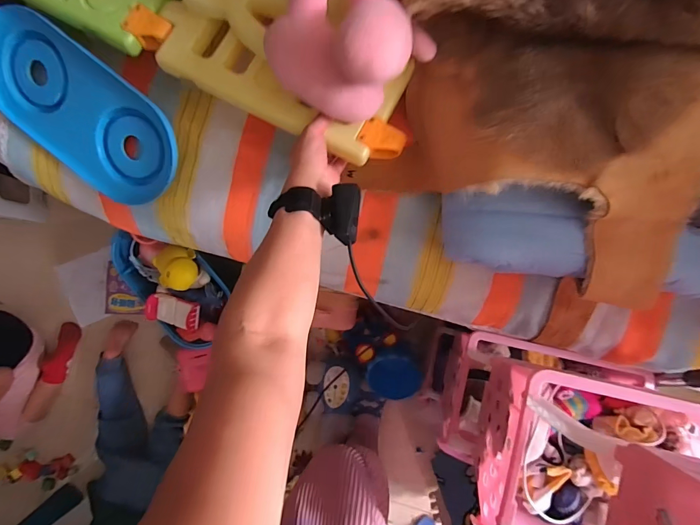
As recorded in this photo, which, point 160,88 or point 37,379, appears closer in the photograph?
point 160,88

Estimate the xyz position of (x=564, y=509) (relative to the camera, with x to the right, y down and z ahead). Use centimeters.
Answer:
(30.4, 35.1, 56.0)

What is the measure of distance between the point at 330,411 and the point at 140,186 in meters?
0.766

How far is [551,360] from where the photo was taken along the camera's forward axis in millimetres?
765

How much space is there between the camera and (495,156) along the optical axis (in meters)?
0.449

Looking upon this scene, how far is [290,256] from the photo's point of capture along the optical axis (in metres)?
0.387

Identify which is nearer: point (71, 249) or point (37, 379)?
point (37, 379)

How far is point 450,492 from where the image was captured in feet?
3.395

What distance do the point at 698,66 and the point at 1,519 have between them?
1.974 meters

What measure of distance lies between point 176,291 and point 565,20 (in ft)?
3.051

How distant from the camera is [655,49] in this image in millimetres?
393

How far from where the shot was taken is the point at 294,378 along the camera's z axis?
1.056ft

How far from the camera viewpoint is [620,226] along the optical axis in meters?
0.451

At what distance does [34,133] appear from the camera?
0.622 m

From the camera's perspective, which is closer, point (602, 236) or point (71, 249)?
point (602, 236)

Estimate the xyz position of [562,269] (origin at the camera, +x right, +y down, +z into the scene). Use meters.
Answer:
(0.273, 0.008, 0.495)

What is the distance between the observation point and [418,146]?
577 mm

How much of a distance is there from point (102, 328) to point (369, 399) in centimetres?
88.2

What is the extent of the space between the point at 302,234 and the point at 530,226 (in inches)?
11.83

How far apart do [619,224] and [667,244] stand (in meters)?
0.069

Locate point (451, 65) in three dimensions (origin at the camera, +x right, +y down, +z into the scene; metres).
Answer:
(0.136, -0.265, 0.497)

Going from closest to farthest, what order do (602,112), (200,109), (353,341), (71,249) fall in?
1. (602,112)
2. (200,109)
3. (353,341)
4. (71,249)

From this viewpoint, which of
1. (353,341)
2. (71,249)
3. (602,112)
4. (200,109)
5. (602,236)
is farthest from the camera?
(71,249)
